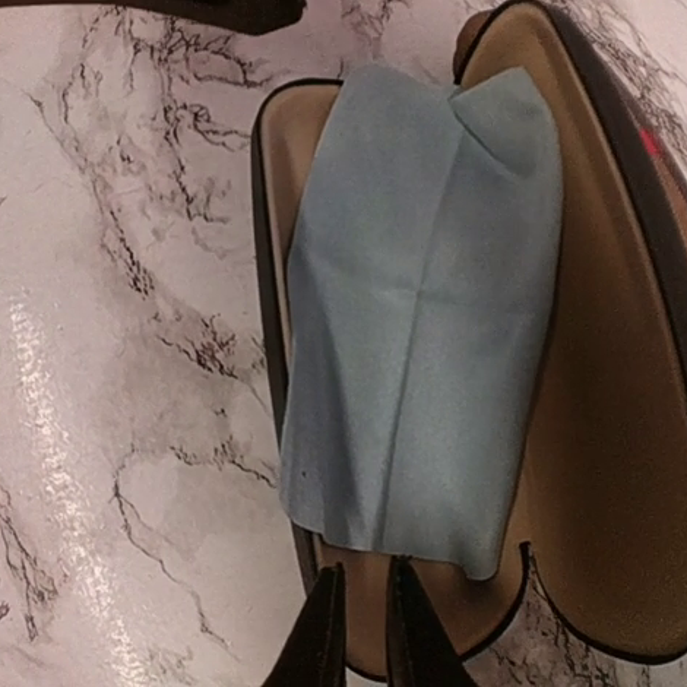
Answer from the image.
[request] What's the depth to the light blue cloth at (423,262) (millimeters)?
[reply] 133mm
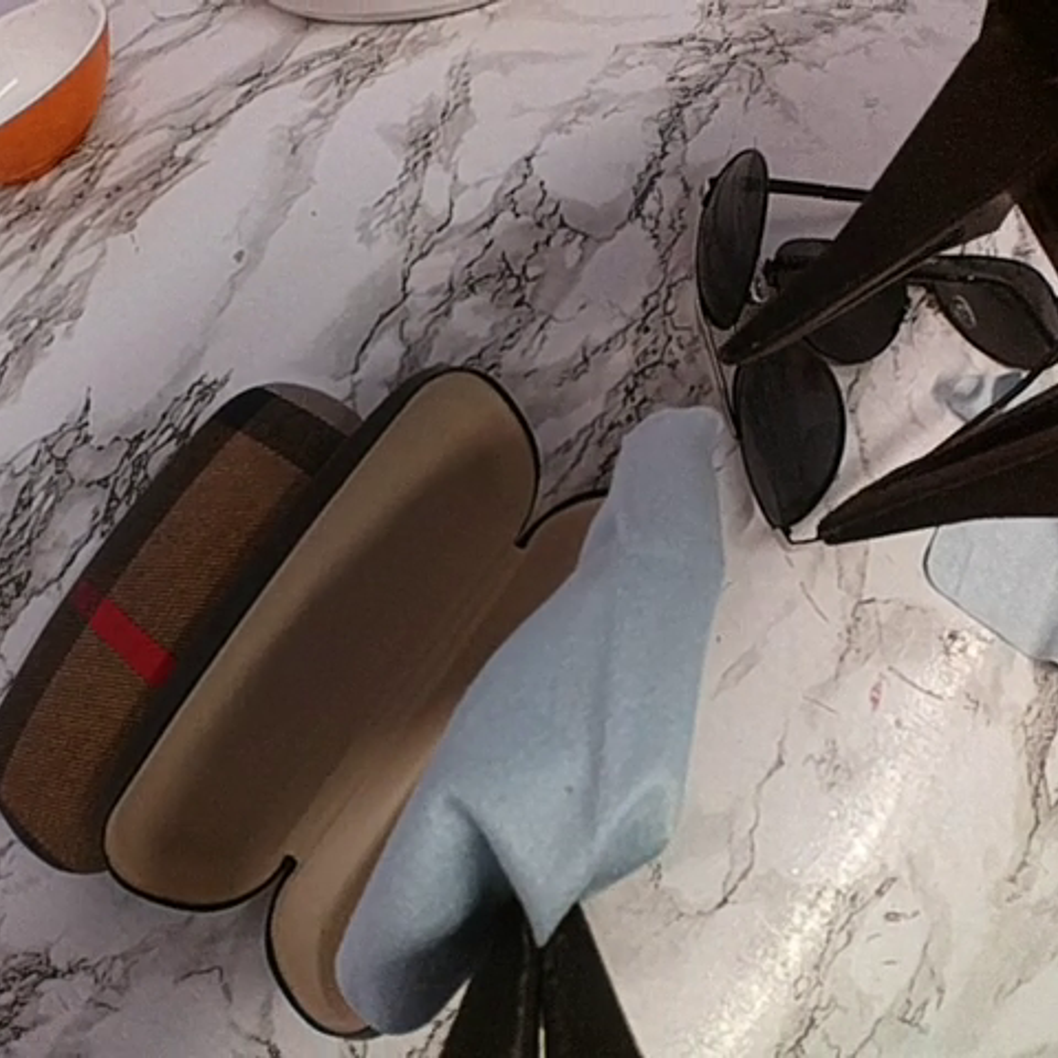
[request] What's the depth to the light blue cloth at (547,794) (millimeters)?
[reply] 81mm
